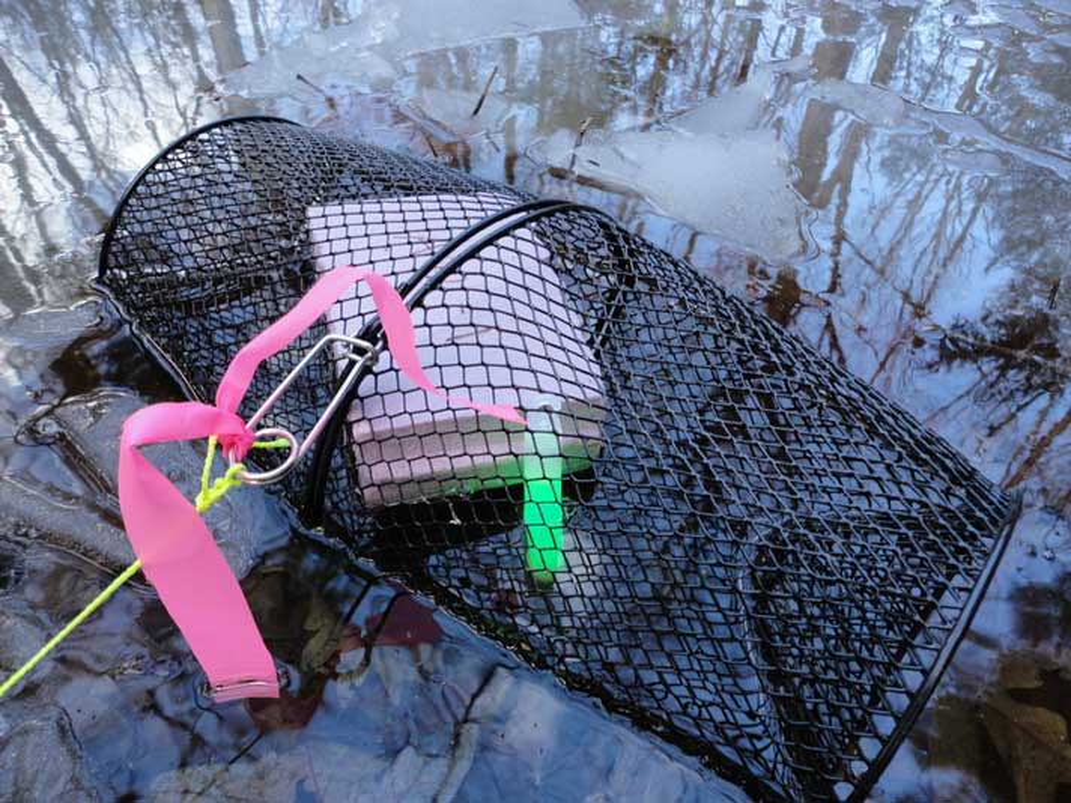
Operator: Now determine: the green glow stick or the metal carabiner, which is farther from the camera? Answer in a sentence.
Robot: Of the green glow stick and the metal carabiner, the camera is farther from the green glow stick.
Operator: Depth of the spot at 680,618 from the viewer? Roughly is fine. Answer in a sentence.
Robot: The camera is separated from the spot at 680,618 by 53 centimetres.
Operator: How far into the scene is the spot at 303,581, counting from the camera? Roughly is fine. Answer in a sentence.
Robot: The range from the camera to the spot at 303,581 is 59 centimetres.
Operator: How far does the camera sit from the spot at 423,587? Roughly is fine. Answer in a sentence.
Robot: From the lens, the spot at 423,587 is about 58 centimetres away.
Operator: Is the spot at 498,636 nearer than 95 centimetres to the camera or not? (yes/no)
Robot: yes
